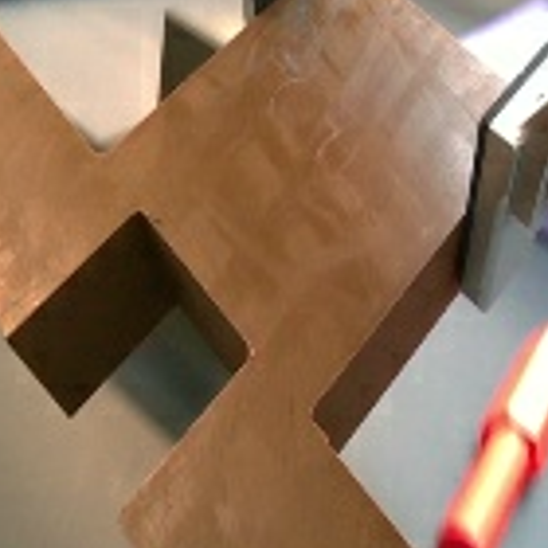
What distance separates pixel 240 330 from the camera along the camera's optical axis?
0.122 metres

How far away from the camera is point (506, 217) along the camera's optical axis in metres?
0.121

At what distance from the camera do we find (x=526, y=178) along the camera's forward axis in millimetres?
112

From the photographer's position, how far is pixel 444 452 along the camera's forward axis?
0.214m

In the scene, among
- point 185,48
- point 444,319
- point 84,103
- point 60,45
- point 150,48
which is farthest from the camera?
point 150,48

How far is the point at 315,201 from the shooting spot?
0.433ft

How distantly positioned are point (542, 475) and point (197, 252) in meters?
0.154

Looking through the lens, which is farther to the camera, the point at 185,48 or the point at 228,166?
the point at 185,48

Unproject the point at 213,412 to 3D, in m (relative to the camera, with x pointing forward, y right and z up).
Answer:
(0.115, -0.011, -0.019)

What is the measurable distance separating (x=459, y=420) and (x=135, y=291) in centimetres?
13.5

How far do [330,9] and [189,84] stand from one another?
0.126 ft

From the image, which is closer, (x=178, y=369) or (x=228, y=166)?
(x=228, y=166)

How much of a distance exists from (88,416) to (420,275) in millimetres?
119

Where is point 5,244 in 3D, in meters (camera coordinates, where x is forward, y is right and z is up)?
(0.136, -0.056, 0.005)

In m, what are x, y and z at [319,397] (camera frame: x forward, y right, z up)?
(0.114, 0.009, -0.017)

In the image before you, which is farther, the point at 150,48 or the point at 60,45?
the point at 150,48

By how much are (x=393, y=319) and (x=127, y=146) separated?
0.221 ft

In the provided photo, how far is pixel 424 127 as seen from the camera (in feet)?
0.448

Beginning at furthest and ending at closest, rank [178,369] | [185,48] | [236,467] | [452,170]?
[185,48] > [178,369] > [452,170] > [236,467]

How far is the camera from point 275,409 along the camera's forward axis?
0.114m

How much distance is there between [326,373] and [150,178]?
0.053m

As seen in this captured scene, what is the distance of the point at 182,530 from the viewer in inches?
4.20

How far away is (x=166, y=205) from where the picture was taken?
0.136 metres
